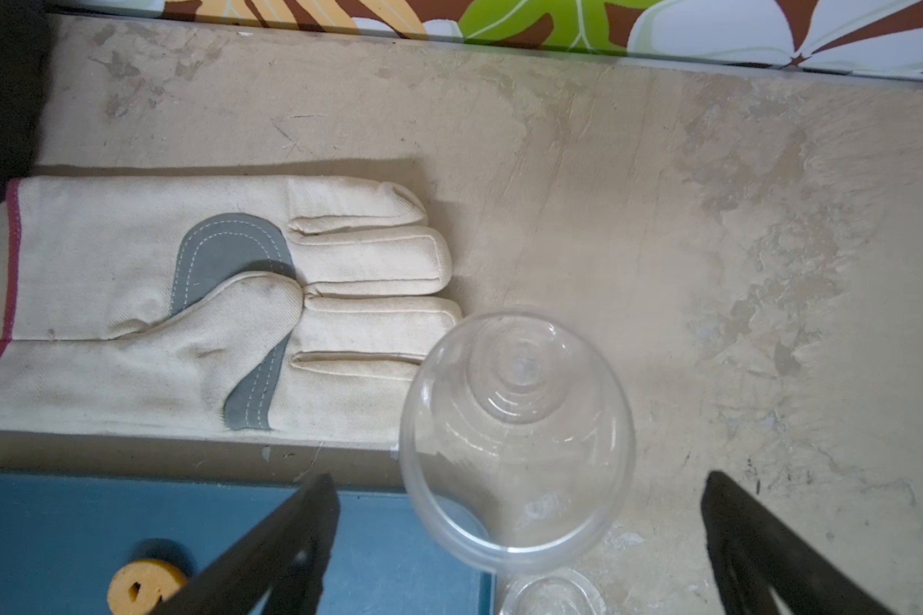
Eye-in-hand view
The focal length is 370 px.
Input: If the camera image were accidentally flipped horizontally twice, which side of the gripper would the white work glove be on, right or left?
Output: Left
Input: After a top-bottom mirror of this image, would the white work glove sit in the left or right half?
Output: Left
